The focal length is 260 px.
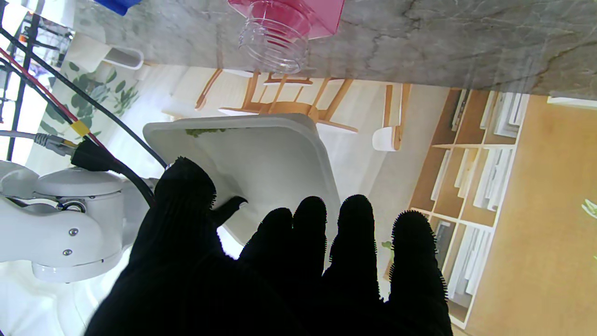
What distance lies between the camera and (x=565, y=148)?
34.1 cm

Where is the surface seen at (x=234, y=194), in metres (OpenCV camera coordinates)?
(-0.077, 0.031, 0.342)

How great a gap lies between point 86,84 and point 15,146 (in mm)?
350

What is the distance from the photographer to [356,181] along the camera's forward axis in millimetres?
456

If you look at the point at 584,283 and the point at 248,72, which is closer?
the point at 584,283

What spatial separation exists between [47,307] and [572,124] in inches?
53.24

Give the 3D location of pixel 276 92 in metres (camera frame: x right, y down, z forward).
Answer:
(-0.038, -0.199, 0.644)

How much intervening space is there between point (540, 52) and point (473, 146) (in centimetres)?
14.4

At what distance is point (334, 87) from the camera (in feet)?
1.82

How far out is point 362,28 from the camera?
13.55 inches

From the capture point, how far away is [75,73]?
38.14 inches

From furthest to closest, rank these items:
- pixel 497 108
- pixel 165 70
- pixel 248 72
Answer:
pixel 165 70, pixel 248 72, pixel 497 108

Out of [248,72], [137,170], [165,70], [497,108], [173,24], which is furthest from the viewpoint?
[165,70]

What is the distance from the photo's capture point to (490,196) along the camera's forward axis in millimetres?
358

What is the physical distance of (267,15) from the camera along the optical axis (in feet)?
0.53

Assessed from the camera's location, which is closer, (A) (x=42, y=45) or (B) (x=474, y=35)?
(B) (x=474, y=35)

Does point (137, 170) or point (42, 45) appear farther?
point (42, 45)

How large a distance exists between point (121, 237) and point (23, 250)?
7.8 centimetres

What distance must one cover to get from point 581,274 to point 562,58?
25.3 cm

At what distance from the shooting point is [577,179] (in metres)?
0.32

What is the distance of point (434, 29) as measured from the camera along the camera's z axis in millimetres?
300

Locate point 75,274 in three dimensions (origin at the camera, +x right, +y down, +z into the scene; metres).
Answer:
(-0.214, 0.102, 0.248)

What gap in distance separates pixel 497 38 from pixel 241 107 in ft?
1.78
